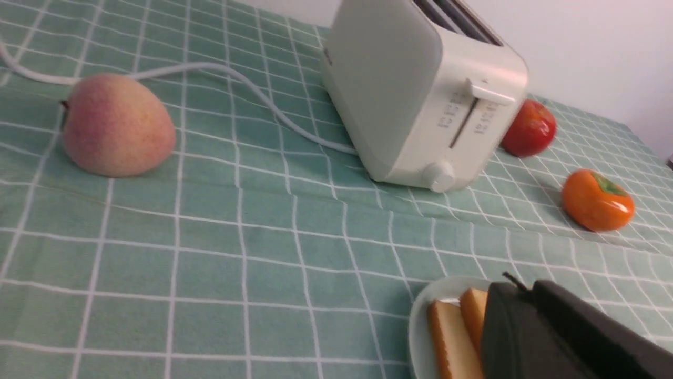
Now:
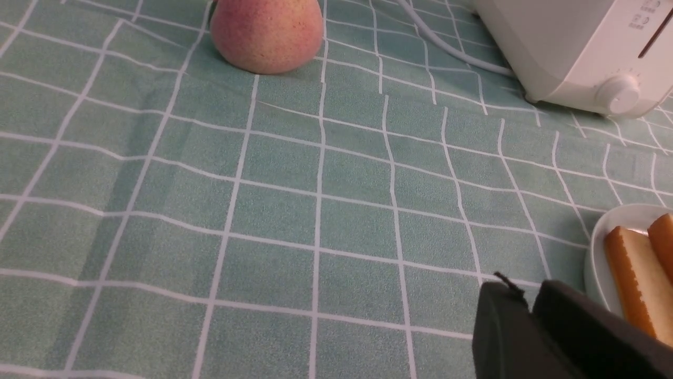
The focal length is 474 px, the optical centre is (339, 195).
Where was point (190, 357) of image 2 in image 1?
out of view
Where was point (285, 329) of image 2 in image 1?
out of view
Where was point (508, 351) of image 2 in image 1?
on the gripper
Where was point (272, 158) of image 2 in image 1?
[125, 267]
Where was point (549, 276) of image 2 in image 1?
[378, 351]
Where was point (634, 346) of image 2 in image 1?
on the gripper
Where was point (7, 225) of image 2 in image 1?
out of view
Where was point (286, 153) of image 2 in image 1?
[140, 260]
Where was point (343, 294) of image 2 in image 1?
out of view
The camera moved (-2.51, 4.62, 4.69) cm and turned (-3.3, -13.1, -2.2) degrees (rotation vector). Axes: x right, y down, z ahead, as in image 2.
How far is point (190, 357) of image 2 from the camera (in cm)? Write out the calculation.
Same point in image 1: out of view, so can't triangulate
Depth ~ 19.0 cm
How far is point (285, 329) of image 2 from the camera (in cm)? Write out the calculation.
Same point in image 1: out of view, so can't triangulate
Depth ~ 21.3 cm
